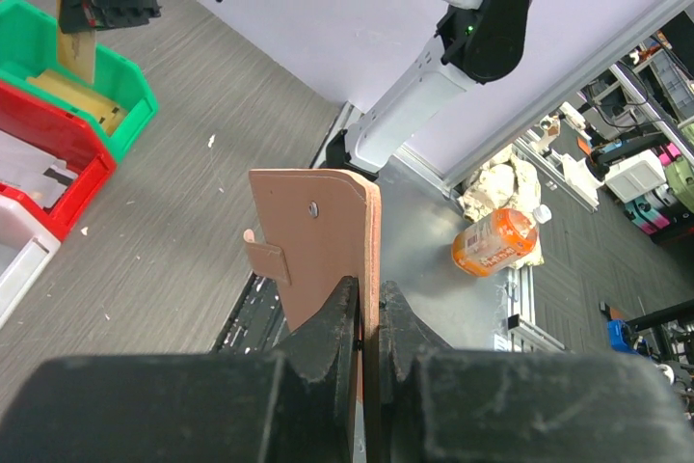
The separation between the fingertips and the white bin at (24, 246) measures 43 cm.
